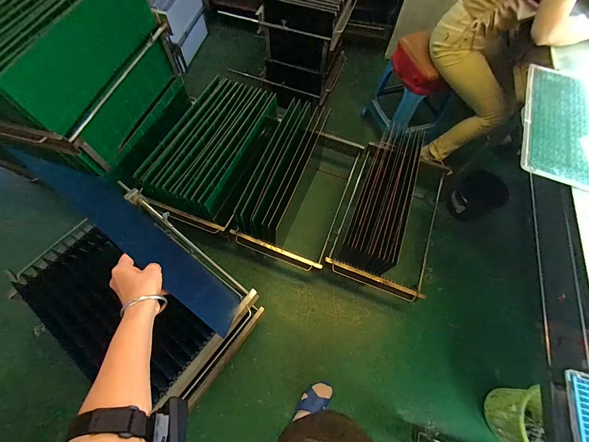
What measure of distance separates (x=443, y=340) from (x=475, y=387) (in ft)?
0.693

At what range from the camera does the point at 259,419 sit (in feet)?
3.525

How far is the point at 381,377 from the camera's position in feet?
3.839

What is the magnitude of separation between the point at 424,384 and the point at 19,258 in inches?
81.41

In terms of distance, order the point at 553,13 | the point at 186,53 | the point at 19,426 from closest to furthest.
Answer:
1. the point at 553,13
2. the point at 19,426
3. the point at 186,53

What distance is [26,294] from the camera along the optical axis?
0.686 m

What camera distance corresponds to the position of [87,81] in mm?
874

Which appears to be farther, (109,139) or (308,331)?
(308,331)

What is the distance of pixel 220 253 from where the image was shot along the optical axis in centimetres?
133.2

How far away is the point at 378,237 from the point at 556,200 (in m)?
0.503

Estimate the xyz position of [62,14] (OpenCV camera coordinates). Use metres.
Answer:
(-0.695, -0.617, 0.786)

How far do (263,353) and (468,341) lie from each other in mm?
968

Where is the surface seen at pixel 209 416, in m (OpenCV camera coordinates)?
(-0.336, 0.773, 1.039)

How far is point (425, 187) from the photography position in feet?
5.093

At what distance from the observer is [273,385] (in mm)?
1120

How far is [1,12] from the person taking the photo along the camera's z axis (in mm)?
785

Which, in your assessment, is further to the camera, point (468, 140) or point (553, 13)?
point (468, 140)

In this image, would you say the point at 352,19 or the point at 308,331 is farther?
the point at 352,19

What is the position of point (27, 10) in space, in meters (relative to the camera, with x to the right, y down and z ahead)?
(-0.811, -0.640, 0.798)

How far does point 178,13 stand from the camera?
1816 millimetres

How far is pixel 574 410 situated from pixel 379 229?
663 mm

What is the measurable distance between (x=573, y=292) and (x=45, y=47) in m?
1.479

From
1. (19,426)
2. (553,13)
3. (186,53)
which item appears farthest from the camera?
(186,53)
